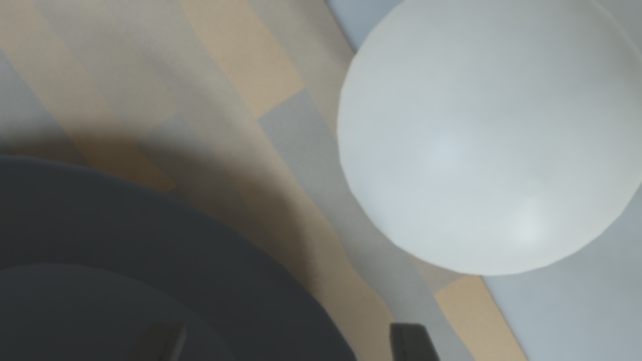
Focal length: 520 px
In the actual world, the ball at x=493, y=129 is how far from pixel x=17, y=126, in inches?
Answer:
About 5.6 in
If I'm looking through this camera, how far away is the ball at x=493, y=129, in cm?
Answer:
About 8.8 cm
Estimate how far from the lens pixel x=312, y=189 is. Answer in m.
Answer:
About 0.165 m
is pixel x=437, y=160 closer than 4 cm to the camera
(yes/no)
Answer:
No
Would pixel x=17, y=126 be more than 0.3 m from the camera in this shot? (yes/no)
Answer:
No
